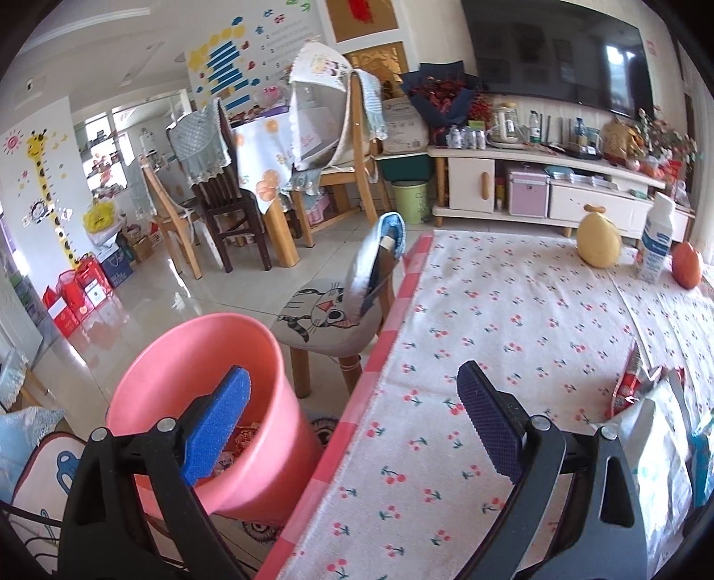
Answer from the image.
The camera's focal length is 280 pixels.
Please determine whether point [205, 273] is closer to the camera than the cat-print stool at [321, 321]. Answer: No
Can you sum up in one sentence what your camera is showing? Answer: I see a bright home living area with a cloth-covered table, a pink bin, some chairs and a television on the wall, with my gripper's jaws in the foreground.
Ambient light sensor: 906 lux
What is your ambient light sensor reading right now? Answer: 906 lux
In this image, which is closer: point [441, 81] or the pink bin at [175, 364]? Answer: pink bin at [175, 364]
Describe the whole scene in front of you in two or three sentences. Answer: I'm looking into a lived-in room with a shiny tiled floor, where a patterned cloth covers the table beside me and a pink bin stands next to it. Further back are a dining table with cloth-draped chairs, a low cabinet holding various items, and a large wall-mounted screen. Colourful decals, including a giraffe, decorate the walls on the left.
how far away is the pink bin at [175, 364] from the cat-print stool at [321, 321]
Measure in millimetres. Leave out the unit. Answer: 373
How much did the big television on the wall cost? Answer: I can't tell from the photo.
